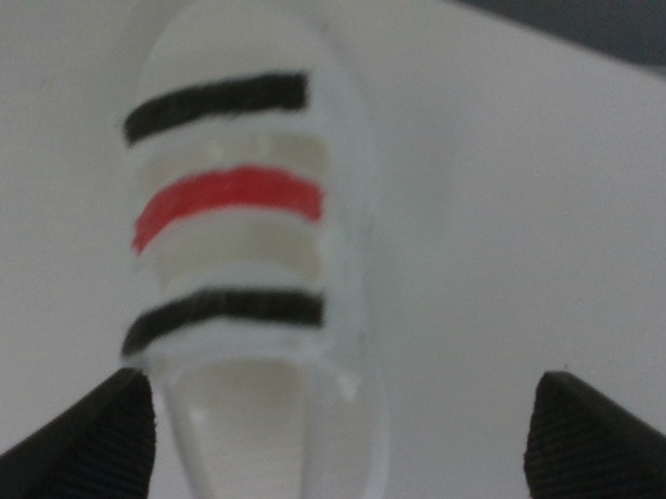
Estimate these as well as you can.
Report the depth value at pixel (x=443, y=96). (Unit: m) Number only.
0.170

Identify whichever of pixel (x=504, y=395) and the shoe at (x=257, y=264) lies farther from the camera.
pixel (x=504, y=395)

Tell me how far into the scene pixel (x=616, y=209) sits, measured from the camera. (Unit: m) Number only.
0.163

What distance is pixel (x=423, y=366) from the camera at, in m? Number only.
0.172

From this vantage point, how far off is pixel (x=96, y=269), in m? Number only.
0.189

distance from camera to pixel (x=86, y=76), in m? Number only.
0.187

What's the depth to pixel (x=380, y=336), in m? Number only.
0.174

